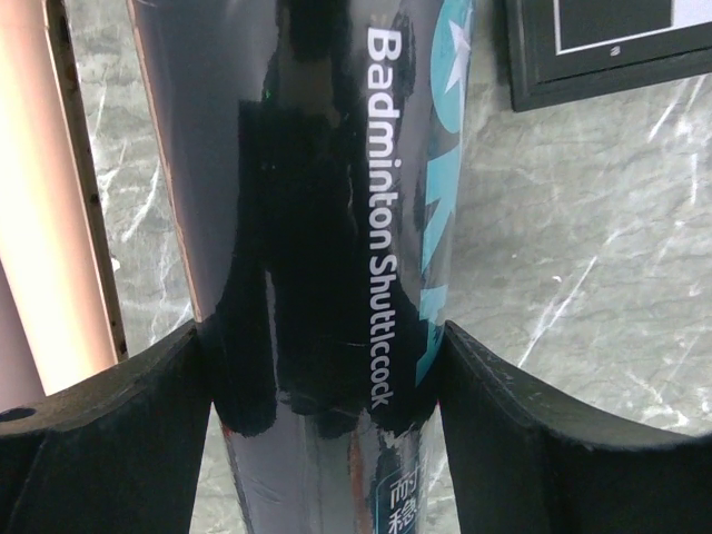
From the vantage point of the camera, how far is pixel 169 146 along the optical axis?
9.0 centimetres

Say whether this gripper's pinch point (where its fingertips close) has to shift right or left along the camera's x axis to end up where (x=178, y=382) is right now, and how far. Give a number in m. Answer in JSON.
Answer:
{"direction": "left", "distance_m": 0.031}

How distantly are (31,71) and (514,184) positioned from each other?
0.178 metres

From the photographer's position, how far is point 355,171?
3.35 inches

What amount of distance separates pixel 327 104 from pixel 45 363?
0.189 metres

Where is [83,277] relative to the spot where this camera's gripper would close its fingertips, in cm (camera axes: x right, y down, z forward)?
(-10.3, -1.4, 4.3)

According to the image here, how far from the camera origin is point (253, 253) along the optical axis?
0.299 ft

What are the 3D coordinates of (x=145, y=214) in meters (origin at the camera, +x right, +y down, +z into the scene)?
(-0.084, -0.021, 0.190)

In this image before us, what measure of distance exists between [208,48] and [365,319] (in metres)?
0.057

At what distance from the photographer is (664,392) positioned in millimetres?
226

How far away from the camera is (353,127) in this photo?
8.2cm

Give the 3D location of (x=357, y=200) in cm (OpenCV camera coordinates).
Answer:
(0.0, -1.2, 8.7)

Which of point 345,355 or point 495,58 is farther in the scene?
point 495,58

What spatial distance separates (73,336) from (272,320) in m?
0.144

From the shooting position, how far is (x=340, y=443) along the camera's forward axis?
0.111 metres

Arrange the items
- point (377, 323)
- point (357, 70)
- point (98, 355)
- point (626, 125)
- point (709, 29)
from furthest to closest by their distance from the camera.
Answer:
point (98, 355)
point (626, 125)
point (709, 29)
point (377, 323)
point (357, 70)

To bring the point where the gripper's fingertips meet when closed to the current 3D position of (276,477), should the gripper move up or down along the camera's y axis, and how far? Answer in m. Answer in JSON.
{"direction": "down", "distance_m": 0.034}

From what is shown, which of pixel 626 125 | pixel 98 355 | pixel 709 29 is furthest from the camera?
pixel 98 355

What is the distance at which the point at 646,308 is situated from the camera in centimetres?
21.0

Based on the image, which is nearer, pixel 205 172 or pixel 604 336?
pixel 205 172

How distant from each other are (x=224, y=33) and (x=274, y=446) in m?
0.088

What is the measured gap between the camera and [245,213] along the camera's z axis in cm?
8.8

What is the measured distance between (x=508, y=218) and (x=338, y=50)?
135 mm

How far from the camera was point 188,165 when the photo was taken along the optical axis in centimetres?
8.8

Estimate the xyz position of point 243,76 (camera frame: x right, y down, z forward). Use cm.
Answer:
(-1.8, -3.1, 7.7)

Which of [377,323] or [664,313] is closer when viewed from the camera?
[377,323]

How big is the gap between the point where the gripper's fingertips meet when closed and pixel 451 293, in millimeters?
74
